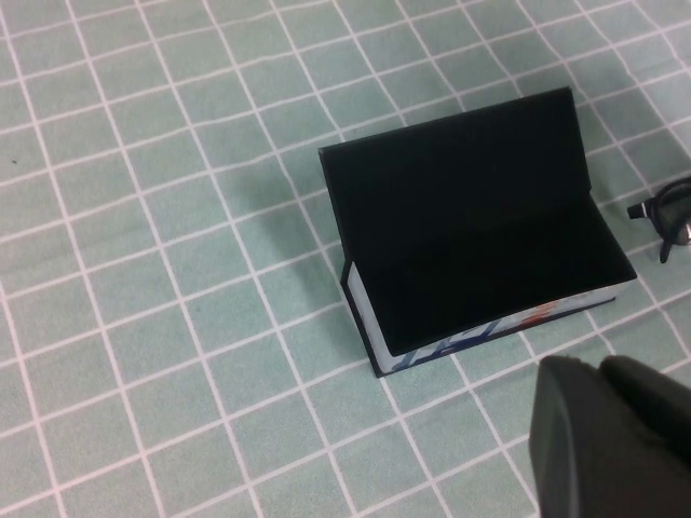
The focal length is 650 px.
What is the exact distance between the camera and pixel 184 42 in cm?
49.6

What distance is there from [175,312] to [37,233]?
10.5 centimetres

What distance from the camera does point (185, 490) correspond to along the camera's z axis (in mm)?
363

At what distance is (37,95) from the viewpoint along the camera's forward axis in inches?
18.30

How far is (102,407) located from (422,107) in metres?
0.30

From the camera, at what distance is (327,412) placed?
0.39 meters

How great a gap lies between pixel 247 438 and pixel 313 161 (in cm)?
19.7

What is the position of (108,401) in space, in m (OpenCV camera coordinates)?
(-0.135, 0.077, 0.380)

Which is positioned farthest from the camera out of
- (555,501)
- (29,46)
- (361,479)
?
(29,46)

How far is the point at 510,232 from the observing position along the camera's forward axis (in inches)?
15.39

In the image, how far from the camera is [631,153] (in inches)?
18.99

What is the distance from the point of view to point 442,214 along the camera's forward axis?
15.22 inches

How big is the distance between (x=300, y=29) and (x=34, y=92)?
201mm

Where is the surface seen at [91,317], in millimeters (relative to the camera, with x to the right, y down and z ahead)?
(-153, 30, 400)

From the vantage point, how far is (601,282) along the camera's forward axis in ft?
1.26

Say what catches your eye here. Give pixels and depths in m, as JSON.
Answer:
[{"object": "case", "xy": [476, 236], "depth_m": 0.387}]

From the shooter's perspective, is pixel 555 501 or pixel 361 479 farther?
pixel 361 479

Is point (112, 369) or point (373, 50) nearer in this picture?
point (112, 369)
